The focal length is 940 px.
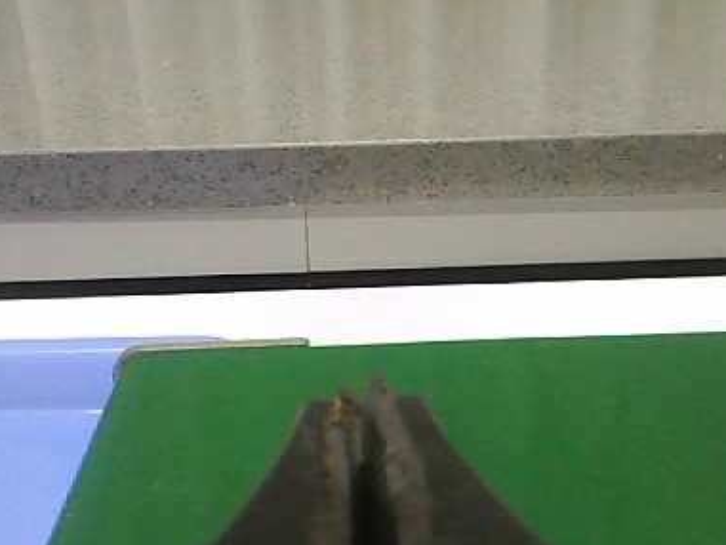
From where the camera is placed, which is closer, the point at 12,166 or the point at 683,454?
the point at 683,454

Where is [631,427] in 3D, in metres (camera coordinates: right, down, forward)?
(0.092, 0.053, 0.323)

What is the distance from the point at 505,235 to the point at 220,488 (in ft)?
0.98

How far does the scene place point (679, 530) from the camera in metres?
0.28

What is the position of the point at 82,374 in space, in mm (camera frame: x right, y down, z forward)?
(-131, 47, 440)

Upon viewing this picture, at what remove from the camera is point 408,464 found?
0.305 feet

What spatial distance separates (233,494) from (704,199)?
1.179 feet

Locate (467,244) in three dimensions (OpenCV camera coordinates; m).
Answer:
(0.062, -0.016, 0.554)

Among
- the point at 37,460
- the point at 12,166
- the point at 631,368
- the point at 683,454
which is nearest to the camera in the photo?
the point at 683,454

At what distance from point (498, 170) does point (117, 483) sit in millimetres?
303

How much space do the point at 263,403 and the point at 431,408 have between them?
0.06 metres

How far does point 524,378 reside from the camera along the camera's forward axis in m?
0.35

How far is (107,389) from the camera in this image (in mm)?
441

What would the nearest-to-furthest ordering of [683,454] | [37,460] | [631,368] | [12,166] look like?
1. [683,454]
2. [631,368]
3. [37,460]
4. [12,166]

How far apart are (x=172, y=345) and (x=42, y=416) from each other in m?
0.10

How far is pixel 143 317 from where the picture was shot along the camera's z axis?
0.52 m

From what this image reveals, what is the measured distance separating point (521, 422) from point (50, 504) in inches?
7.61

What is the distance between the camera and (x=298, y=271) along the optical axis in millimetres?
560

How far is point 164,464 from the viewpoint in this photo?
30.7 cm

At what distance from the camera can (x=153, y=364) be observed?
0.36 metres

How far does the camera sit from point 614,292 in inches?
21.36

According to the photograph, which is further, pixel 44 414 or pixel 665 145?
pixel 665 145

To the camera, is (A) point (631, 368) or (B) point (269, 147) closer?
(A) point (631, 368)
